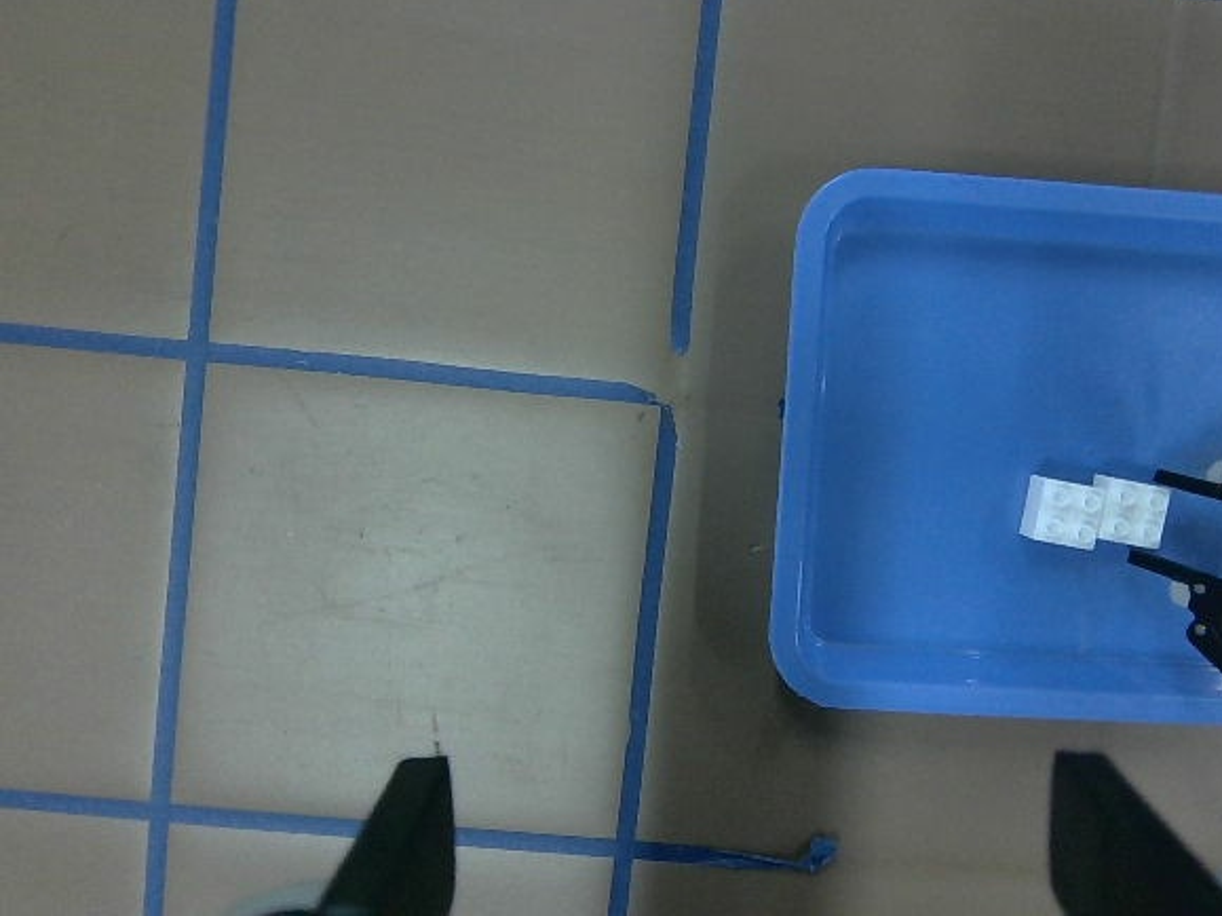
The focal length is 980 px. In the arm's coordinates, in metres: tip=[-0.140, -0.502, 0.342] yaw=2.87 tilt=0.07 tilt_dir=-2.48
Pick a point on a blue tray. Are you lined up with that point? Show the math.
Blue tray: at (997, 330)
Where the gripper would land: (676, 493)
Gap right in the picture ≈ 0.168 m
Gap up in the picture ≈ 0.083 m
Picture right, in the arm's axes = (cos(yaw), sin(yaw)) = (cos(2.87), sin(2.87)) = (-0.963, 0.268)
Picture up, in the arm's axes = (-sin(yaw), cos(yaw)) = (-0.268, -0.963)
Move = gap right · picture right + gap up · picture up = 0.168 · (-0.963, 0.268) + 0.083 · (-0.268, -0.963) = (-0.184, -0.035) m
New position = tip + move = (-0.140, -0.502) + (-0.184, -0.035) = (-0.324, -0.537) m
Distance to move = √((-0.184)² + (-0.035)²) = 0.187 m
Lined up (within 0.02 m)? 0.187 ≥ 0.02, so no
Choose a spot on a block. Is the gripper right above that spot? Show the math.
Block: at (1062, 513)
Where the gripper would land: (676, 493)
Gap right in the picture ≈ 0.194 m
Gap up in the picture ≈ -0.011 m
Picture right, in the arm's axes = (cos(yaw), sin(yaw)) = (cos(2.87), sin(2.87)) = (-0.963, 0.268)
Picture up, in the arm's axes = (-sin(yaw), cos(yaw)) = (-0.268, -0.963)
Move = gap right · picture right + gap up · picture up = 0.194 · (-0.963, 0.268) + (-0.011) · (-0.268, -0.963) = (-0.184, 0.063) m
New position = tip + move = (-0.140, -0.502) + (-0.184, 0.063) = (-0.324, -0.439) m
Distance to move = √((-0.184)² + 0.063²) = 0.194 m
Lined up (within 0.02 m)? 0.194 ≥ 0.02, so no
